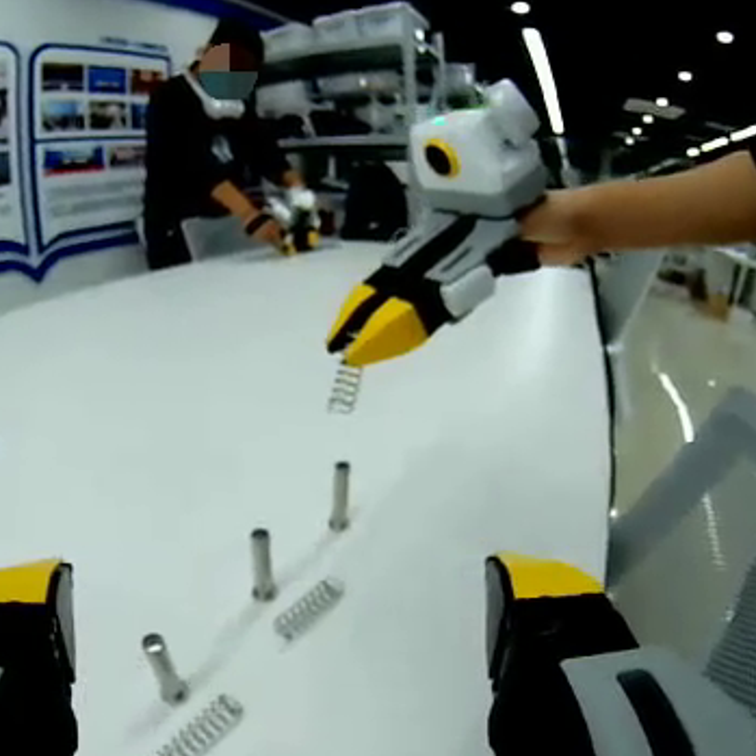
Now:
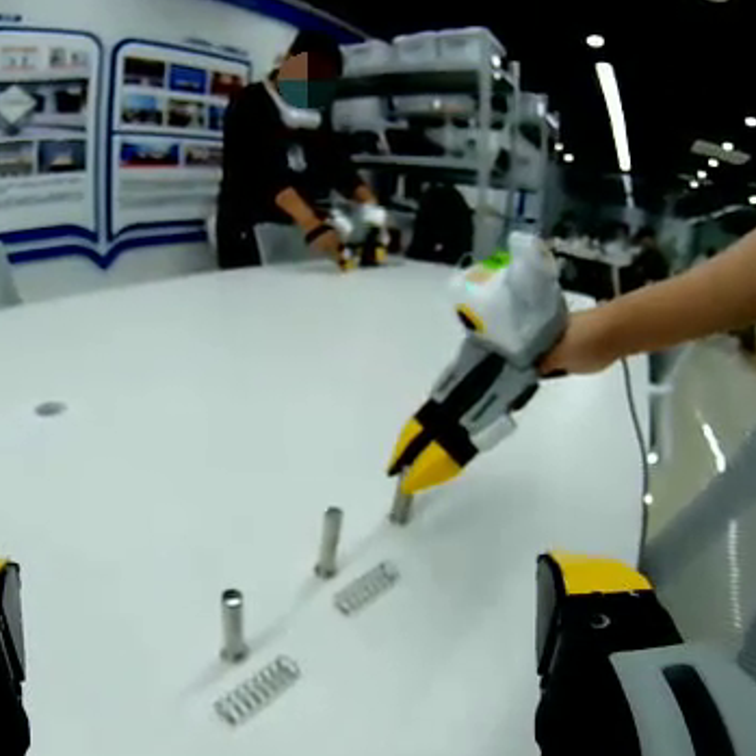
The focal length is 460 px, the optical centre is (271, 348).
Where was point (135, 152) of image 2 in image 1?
[59, 159]
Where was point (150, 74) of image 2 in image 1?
[69, 78]
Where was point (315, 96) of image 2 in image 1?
[237, 85]
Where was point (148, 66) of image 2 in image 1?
[66, 70]
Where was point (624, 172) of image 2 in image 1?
[558, 134]
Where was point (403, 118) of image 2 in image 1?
[329, 99]
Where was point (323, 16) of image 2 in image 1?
[239, 3]
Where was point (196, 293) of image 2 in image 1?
[125, 298]
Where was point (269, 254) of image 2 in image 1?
[200, 249]
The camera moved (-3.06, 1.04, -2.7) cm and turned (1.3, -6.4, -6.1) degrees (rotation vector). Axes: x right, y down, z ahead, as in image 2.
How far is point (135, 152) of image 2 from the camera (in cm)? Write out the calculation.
Same point in image 1: (59, 159)
Lens distortion: too large to triangulate
Estimated depth ≈ 220.4 cm
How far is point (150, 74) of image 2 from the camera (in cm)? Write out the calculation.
Same point in image 1: (69, 78)
Lens distortion: too large to triangulate
Estimated depth ≈ 210.5 cm
